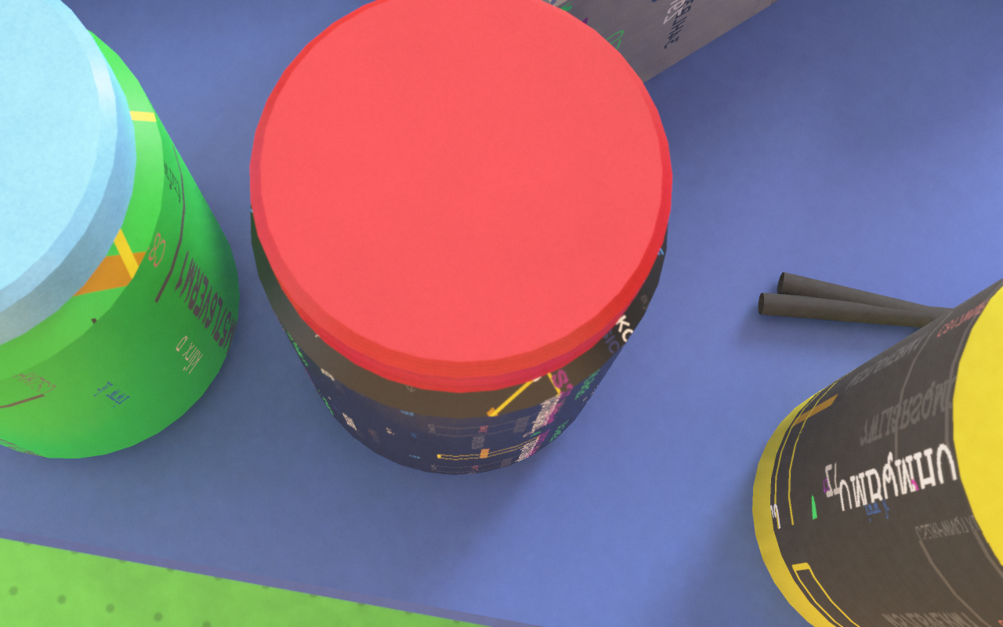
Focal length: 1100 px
(1) Say the depth of the jar located at (459, 222). In cm, please. Answer in JSON.
Solution: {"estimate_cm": 16.9}
(2) Say the depth of the spot at pixel (481, 436). In cm, please. Answer in JSON.
Solution: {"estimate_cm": 20.0}
(3) Say the depth of the spot at pixel (33, 213). In cm, please. Answer in JSON.
Solution: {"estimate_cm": 16.5}
(4) Say the depth of the spot at pixel (644, 56). In cm, please. Answer in JSON.
Solution: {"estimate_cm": 26.8}
